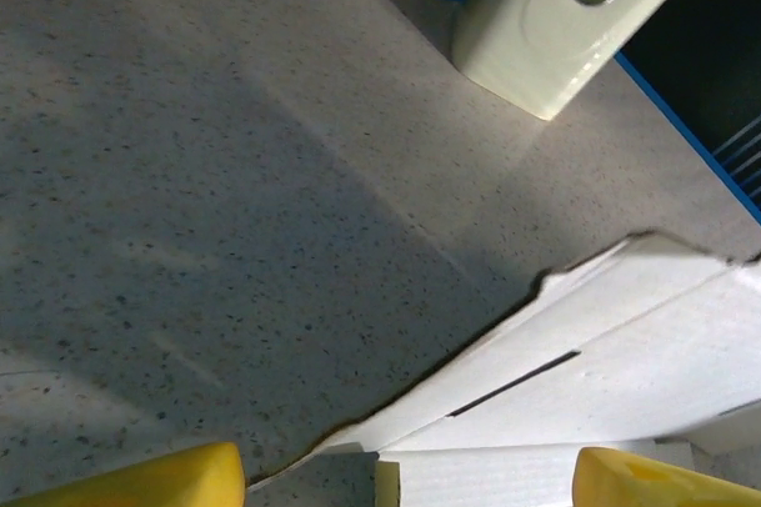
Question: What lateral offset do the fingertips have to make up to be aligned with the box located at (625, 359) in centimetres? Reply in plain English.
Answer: 6.1cm right, more or less.

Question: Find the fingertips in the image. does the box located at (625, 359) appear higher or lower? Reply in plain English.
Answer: In the image, the box located at (625, 359) appears higher than the fingertips.

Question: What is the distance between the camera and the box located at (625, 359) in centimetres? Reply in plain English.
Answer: Looks like 13.6cm.

